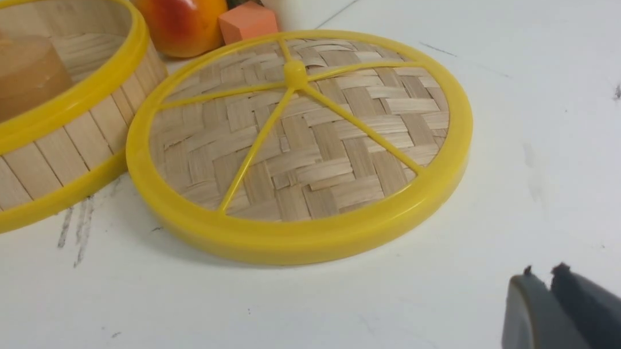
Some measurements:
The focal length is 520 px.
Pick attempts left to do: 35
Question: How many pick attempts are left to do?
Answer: 35 pick attempts

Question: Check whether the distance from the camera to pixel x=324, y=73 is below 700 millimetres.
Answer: yes

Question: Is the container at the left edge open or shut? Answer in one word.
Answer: Open

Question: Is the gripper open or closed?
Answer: It can't be told, because only a small dark part shows at the bottom right corner.

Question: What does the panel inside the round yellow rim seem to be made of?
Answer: Woven bamboo strips

